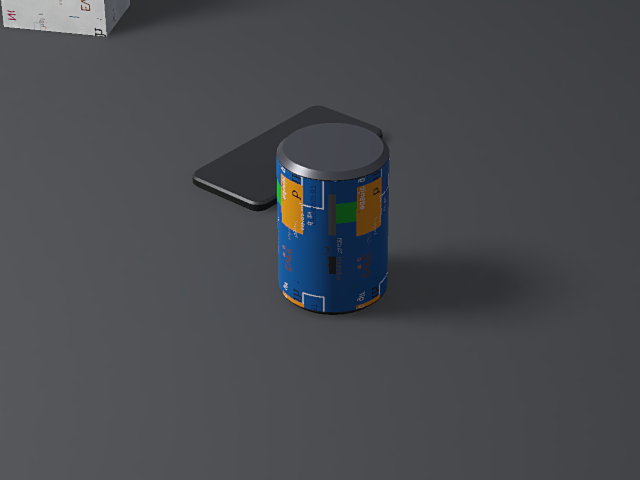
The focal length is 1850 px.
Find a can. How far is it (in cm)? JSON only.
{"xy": [333, 217], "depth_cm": 119.2}
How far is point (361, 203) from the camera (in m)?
1.19
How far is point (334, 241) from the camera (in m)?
1.20
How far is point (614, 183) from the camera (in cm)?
138.5
